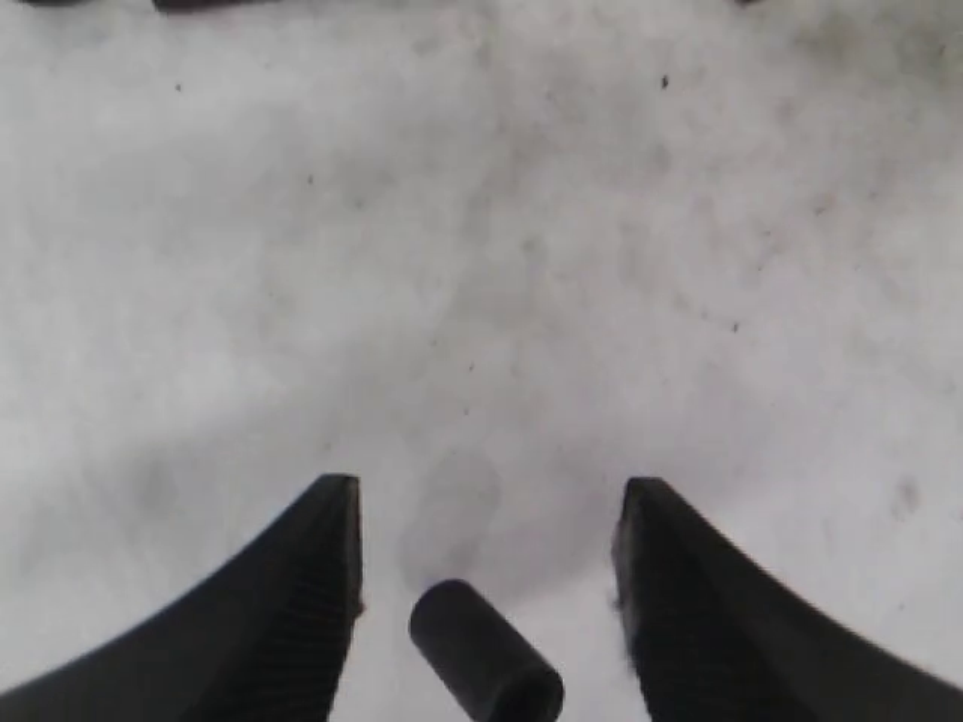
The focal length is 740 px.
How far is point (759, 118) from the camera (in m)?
0.197
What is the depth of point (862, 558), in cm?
20.5
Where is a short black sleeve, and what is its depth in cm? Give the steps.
Location: (485, 671)
Opposite edges: (453, 694), (516, 630)
Size in the image = √((516 − 453)² + (694 − 630)²) = 90 px
True size ≈ 1.8 cm
Depth = focal length × true size / size in the image = 740 × 1.8 / 90 = 14.8 cm
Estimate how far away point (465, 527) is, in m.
0.177
